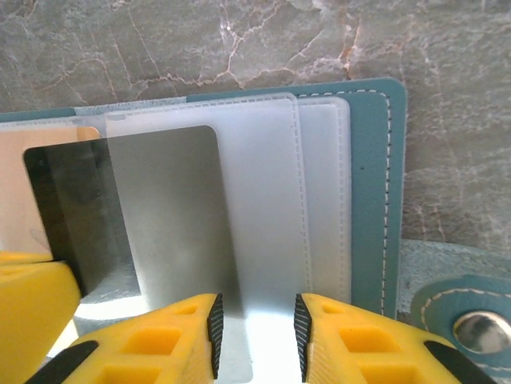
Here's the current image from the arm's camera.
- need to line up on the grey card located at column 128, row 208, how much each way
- Left: 39 mm, up: 27 mm.
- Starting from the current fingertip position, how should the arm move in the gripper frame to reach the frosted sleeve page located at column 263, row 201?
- Right: 1 mm, up: 33 mm, forward: 5 mm.
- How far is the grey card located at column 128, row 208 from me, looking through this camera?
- Approx. 93 mm.
